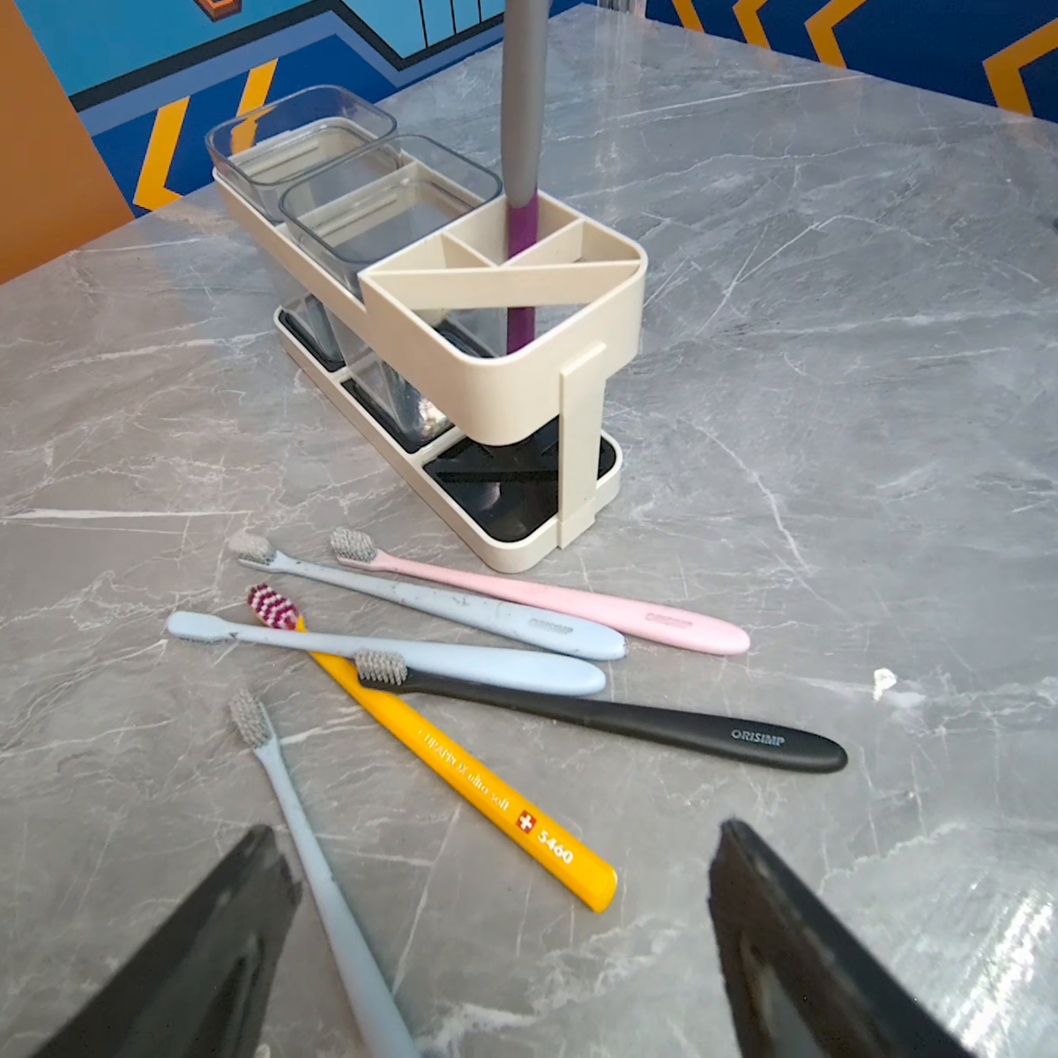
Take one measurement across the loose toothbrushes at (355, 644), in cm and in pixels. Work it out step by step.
Real span ≈ 18.2 cm
Endpoints: (170, 616), (606, 682)
Span in the image = sqrt((606 - 170)^2 + (682 - 616)^2) = 441 px
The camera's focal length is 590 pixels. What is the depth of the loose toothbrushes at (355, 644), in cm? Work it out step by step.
Distance from the camera = focal length * real span / span in the image = 590 * 18.2 / 441 = 24.3 cm
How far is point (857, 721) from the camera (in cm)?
22.3
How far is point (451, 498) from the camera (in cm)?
28.0
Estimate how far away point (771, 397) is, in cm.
31.5
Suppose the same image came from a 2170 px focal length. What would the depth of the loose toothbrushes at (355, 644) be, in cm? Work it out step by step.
Distance from the camera = focal length * real span / span in the image = 2170 * 18.2 / 441 = 89.6 cm
